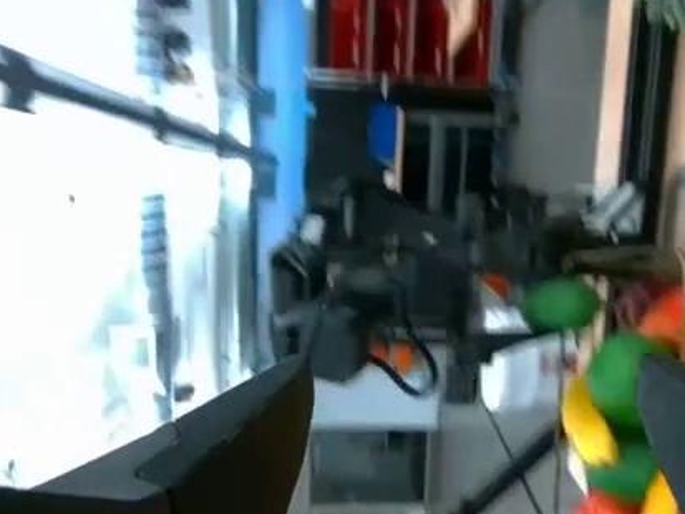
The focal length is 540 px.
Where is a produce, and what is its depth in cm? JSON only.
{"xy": [561, 302], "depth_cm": 48.3}
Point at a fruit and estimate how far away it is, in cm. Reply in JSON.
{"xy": [587, 430], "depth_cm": 39.9}
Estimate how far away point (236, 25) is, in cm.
431.9
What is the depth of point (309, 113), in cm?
442.9
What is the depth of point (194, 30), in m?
4.217
